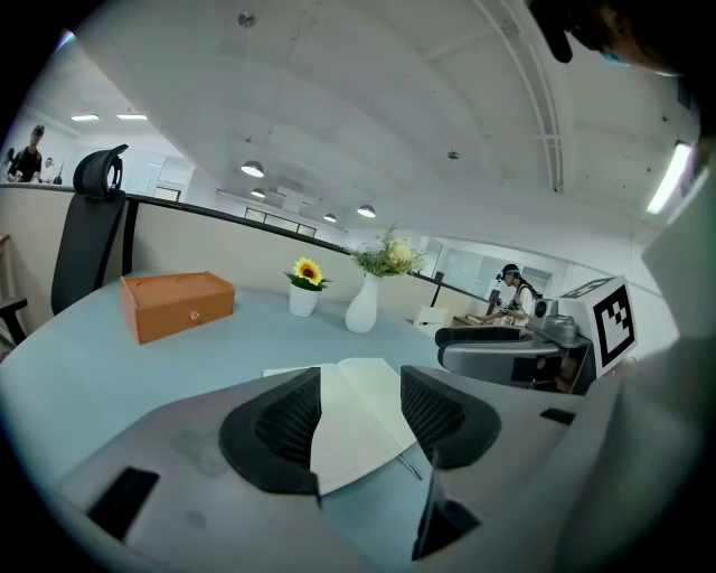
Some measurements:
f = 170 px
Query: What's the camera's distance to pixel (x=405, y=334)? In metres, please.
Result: 0.68
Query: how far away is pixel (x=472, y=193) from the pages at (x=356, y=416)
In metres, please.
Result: 4.66
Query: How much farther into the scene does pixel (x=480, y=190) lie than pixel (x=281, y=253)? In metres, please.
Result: 2.46
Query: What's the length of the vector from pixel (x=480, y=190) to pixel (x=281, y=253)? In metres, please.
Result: 4.41
